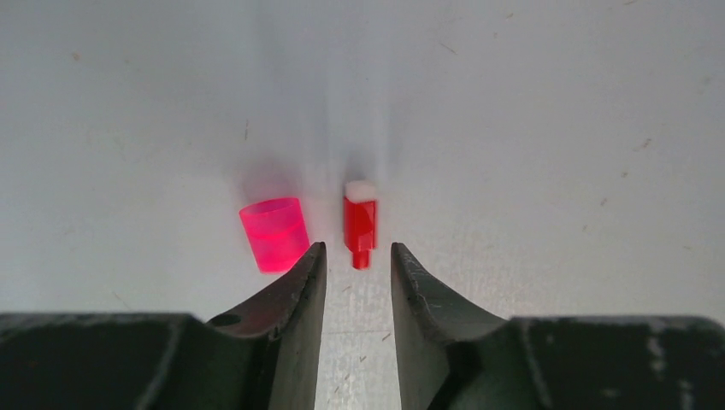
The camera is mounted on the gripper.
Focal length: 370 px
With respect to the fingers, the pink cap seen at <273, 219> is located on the left.
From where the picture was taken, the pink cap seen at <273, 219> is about 0.157 m away.
